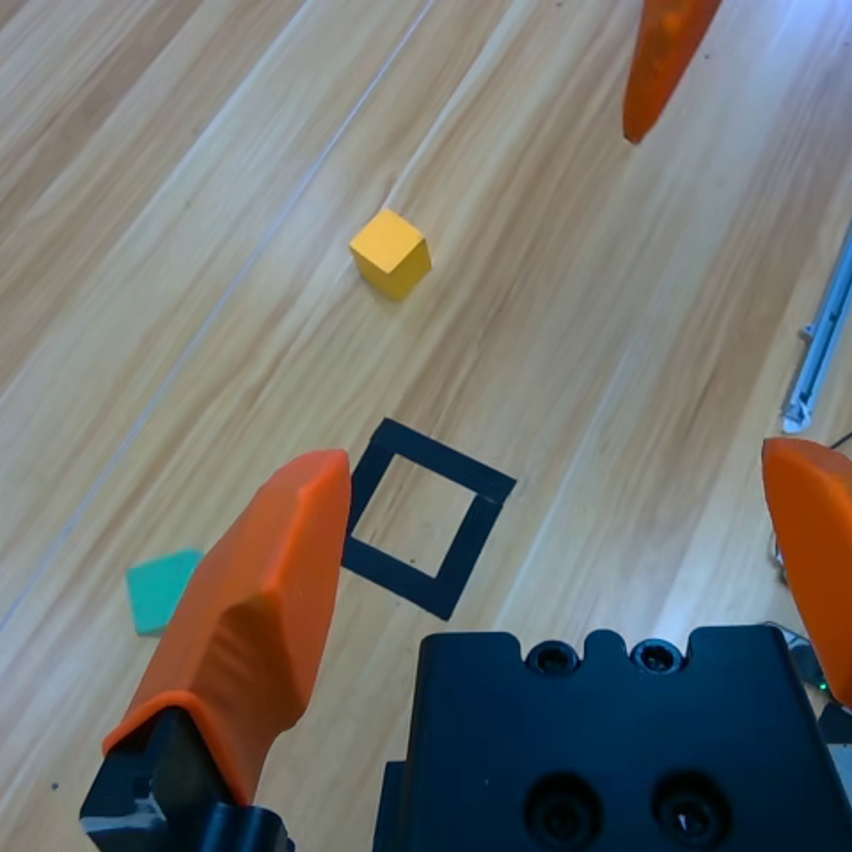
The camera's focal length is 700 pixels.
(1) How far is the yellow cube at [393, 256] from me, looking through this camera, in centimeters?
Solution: Roughly 47.8 cm from the viewpoint.
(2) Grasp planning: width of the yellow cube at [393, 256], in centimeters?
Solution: Looks like 5.2 cm.
